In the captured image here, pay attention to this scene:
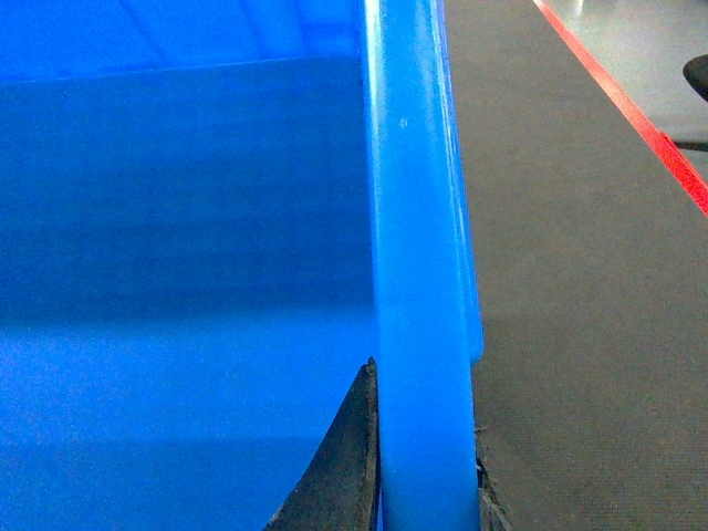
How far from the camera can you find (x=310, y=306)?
248 mm

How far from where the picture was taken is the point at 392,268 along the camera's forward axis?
0.256 ft

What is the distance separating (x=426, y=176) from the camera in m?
0.08

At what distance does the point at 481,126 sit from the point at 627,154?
21.2 cm

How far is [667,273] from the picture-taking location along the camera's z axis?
0.45 m

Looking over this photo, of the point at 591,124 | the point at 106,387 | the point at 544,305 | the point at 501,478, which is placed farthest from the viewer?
the point at 591,124

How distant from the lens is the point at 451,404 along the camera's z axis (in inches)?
2.89

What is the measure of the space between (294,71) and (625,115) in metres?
0.64

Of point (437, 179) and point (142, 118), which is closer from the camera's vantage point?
point (437, 179)

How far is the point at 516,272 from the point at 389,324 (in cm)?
42.7

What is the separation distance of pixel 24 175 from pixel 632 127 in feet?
2.45

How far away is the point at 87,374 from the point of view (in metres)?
0.25

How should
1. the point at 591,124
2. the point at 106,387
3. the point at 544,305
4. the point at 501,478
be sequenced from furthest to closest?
1. the point at 591,124
2. the point at 544,305
3. the point at 106,387
4. the point at 501,478

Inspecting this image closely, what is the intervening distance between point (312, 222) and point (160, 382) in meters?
0.12

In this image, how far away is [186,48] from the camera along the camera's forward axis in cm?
26.0

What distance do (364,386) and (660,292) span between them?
0.46m

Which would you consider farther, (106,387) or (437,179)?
(106,387)

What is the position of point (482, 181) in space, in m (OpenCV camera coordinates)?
(0.163, -0.126, 0.597)

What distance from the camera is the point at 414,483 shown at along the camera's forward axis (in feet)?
0.23

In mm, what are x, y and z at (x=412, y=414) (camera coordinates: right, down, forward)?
(8, 23, 73)

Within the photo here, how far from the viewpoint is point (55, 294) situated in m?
0.27

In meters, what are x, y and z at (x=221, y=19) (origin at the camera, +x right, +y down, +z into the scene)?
(-0.078, -0.142, 0.243)
